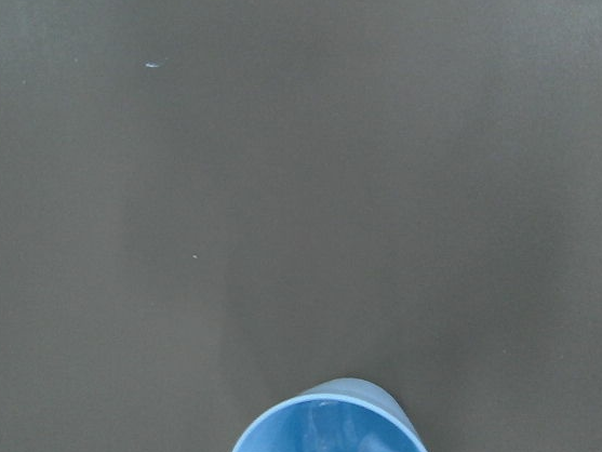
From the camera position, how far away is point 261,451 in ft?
0.655

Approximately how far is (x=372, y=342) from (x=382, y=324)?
10 millimetres

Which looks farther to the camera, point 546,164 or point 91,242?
point 91,242

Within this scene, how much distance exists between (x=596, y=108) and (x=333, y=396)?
0.188 metres

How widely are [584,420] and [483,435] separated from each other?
45mm

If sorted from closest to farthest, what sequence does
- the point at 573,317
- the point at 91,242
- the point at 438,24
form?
the point at 573,317 < the point at 438,24 < the point at 91,242

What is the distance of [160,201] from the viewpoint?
0.936ft

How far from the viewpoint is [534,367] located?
236 mm

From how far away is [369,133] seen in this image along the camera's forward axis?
10.41 inches

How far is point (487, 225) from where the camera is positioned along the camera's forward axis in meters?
0.247

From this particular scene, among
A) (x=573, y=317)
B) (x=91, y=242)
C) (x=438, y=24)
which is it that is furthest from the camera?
(x=91, y=242)

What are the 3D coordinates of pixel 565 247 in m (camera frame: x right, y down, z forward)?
(0.126, 0.010, 0.239)

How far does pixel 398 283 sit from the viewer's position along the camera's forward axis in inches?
9.96

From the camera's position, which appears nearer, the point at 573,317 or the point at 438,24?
the point at 573,317

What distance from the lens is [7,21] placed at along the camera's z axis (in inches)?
12.65

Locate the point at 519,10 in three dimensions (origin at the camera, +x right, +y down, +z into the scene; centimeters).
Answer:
(11.1, -11.0, 25.5)

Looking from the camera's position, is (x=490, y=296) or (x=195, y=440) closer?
(x=490, y=296)

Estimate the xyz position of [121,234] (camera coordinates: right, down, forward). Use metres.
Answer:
(-0.104, 0.005, 0.288)

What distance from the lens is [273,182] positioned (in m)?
0.273

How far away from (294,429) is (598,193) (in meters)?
0.183

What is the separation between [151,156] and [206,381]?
0.430 feet

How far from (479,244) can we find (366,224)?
0.184ft

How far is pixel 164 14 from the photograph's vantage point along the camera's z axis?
29.8cm
